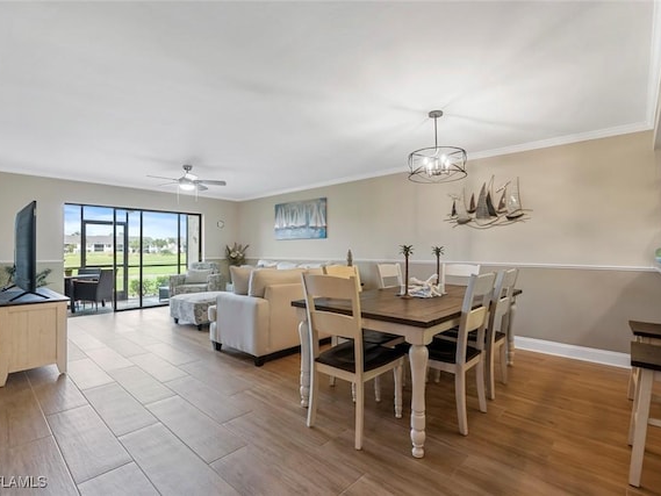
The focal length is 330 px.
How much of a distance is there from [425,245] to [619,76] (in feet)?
9.01

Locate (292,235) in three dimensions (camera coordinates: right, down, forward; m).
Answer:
(-0.77, -0.26, 6.71)

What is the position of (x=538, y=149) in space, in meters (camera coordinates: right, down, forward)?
(2.39, -1.14, 3.72)

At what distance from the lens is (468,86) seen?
2.47m

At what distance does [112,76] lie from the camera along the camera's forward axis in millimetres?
2381

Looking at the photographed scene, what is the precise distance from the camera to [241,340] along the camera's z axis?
11.3ft

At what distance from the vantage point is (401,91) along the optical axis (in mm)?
2569

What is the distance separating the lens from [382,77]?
2.37 meters

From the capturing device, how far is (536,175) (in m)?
3.74

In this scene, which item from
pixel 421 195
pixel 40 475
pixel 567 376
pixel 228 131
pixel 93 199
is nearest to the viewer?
pixel 40 475

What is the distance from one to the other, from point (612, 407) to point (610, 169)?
2.31 meters

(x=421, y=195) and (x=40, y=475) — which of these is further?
(x=421, y=195)

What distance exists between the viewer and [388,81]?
2.44 metres

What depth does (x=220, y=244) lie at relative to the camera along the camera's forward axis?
25.2 feet

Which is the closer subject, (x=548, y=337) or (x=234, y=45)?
(x=234, y=45)

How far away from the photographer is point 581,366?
3217 millimetres

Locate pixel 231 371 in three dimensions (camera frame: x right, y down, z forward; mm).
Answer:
(-932, 1165, 3135)

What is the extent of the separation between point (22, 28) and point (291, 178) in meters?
4.06

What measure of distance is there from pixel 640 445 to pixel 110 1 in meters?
3.44

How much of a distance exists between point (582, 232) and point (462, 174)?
149cm

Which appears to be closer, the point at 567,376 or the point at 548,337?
the point at 567,376

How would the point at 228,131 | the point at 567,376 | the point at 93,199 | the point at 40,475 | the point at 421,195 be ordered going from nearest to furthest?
the point at 40,475 < the point at 567,376 < the point at 228,131 < the point at 421,195 < the point at 93,199

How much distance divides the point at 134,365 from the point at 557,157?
497cm
